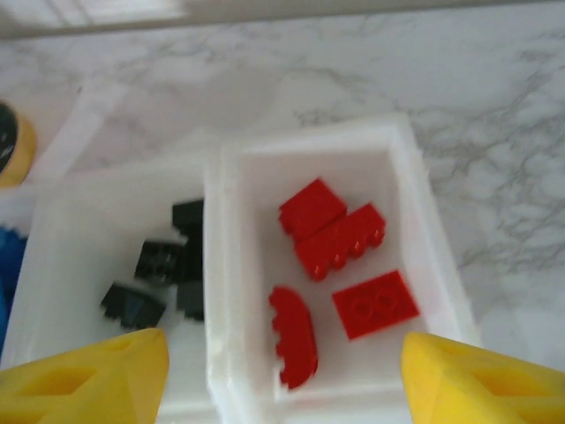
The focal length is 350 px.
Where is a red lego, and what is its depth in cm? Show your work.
Position in the image: (377, 304)
Endpoints: (340, 317), (409, 292)
Size in the image = sqrt((409 - 340)^2 + (317 - 292)^2) = 73 px
True size ≈ 4.7 cm
Depth = focal length * true size / size in the image = 350 * 4.7 / 73 = 22.5 cm
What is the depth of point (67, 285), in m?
0.230
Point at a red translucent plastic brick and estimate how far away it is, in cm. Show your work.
Position in the image: (346, 238)
Endpoints: (303, 265), (383, 219)
Size in the image = sqrt((383 - 303)^2 + (265 - 219)^2) = 92 px
True size ≈ 6.3 cm
Depth = focal length * true size / size in the image = 350 * 6.3 / 92 = 24.0 cm
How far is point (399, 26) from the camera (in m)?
0.350
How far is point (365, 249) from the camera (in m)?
0.246
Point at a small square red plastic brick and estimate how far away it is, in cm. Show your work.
Position in the image: (314, 207)
Endpoints: (285, 230), (333, 194)
Size in the image = sqrt((333 - 285)^2 + (230 - 194)^2) = 60 px
True size ≈ 4.4 cm
Depth = focal length * true size / size in the image = 350 * 4.4 / 60 = 25.7 cm
